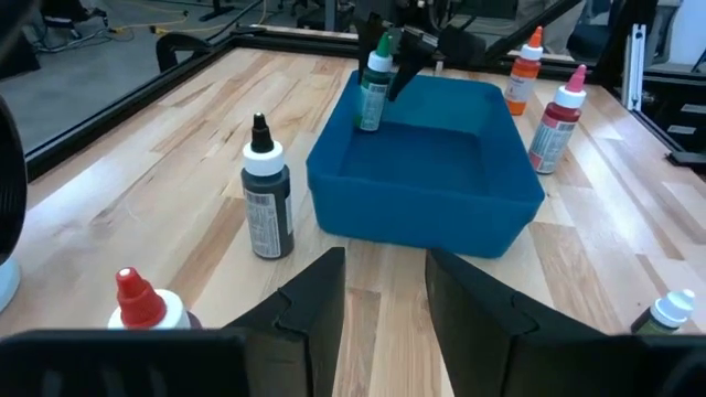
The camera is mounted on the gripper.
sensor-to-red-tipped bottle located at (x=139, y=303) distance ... 0.13 meters
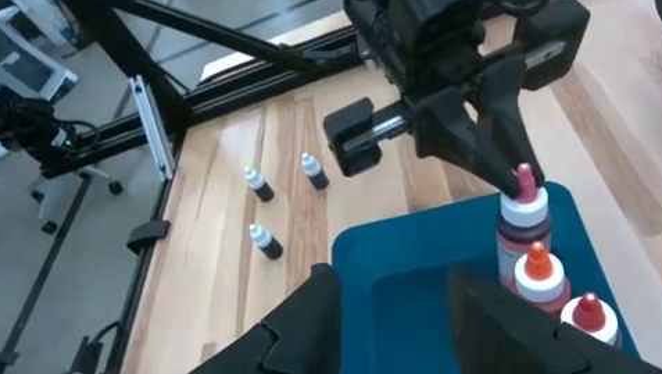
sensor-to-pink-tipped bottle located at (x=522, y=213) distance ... 0.26 meters
